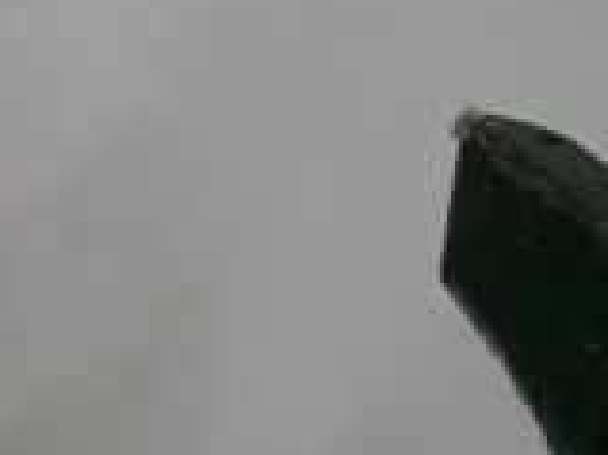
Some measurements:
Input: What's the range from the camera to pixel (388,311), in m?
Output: 0.192 meters
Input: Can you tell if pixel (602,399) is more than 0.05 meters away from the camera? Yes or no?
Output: Yes
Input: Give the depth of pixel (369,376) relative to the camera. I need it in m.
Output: 0.184 meters
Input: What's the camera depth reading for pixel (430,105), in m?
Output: 0.221 meters
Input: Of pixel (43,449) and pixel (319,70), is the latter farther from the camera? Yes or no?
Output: Yes
